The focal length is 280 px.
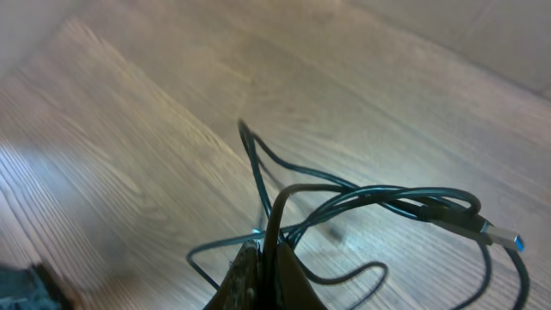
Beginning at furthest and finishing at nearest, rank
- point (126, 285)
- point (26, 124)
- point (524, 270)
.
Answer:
point (26, 124) > point (126, 285) > point (524, 270)

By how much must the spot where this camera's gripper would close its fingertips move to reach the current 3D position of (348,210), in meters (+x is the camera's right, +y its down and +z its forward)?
(0.117, 0.054, 0.339)

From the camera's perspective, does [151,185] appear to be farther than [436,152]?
Yes

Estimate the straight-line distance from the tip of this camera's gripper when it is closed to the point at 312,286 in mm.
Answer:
358

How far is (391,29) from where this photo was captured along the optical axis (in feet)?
1.695

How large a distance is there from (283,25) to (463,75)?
0.337m

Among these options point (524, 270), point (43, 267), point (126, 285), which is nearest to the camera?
point (524, 270)

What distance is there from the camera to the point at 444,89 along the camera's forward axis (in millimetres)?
468

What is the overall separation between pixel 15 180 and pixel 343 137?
63.2 centimetres

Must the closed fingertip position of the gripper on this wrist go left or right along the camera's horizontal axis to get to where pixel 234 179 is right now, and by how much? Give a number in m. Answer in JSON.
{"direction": "left", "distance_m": 0.065}

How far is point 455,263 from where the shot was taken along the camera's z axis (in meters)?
0.391

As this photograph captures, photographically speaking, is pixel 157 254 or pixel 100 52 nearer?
pixel 157 254

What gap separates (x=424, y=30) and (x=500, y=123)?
20.1 centimetres

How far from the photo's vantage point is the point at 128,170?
511 mm

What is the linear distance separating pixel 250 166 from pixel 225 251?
143mm

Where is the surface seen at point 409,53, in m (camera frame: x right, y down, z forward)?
(0.244, -0.179, 0.497)

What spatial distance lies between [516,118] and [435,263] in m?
0.265

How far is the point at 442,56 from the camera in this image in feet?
1.596

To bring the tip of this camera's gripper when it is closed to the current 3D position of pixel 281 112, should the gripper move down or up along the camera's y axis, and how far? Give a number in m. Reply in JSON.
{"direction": "up", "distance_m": 0.108}

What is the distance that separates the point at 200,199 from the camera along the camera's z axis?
18.67 inches

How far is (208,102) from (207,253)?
0.271 meters

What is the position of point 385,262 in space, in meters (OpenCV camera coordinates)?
(0.163, 0.158, 0.404)

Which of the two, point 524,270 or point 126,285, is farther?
point 126,285

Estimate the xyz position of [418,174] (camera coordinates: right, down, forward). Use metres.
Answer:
(0.227, 0.032, 0.434)

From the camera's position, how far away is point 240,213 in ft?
1.500

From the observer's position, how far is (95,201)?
19.82 inches

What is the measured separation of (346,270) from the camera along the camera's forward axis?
16.10 inches
